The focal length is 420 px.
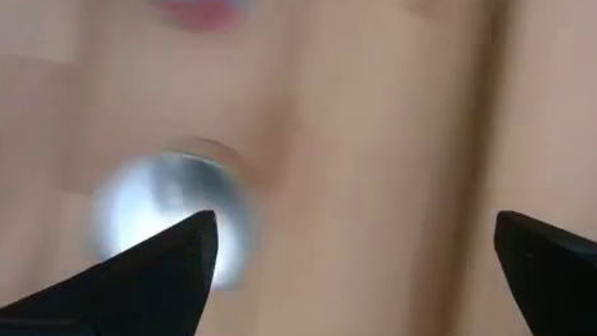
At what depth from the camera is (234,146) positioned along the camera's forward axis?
0.282 m

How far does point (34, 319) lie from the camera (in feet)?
0.192

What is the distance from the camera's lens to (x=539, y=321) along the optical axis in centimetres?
8.7

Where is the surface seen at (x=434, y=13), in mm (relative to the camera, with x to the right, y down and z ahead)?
(96, -109, 284)

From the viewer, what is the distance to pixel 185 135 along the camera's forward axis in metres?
0.277

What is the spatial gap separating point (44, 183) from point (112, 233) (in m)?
0.052

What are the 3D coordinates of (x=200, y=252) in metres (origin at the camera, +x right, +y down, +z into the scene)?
(-0.022, 0.019, 0.094)

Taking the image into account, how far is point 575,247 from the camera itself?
78 mm

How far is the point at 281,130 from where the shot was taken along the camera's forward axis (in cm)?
28.4

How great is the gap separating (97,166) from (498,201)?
257mm

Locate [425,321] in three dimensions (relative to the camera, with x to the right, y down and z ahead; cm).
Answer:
(9.6, 11.5, 31.2)

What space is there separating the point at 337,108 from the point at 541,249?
0.210m

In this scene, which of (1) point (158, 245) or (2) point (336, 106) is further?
(2) point (336, 106)

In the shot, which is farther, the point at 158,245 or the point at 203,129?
the point at 203,129

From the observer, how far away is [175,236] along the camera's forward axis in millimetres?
90

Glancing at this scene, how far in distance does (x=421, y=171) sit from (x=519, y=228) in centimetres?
20.9

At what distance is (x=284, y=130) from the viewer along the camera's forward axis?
28.4 centimetres

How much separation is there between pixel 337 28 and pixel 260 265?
0.171m

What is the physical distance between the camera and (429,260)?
1.006ft

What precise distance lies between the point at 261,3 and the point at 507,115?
173mm
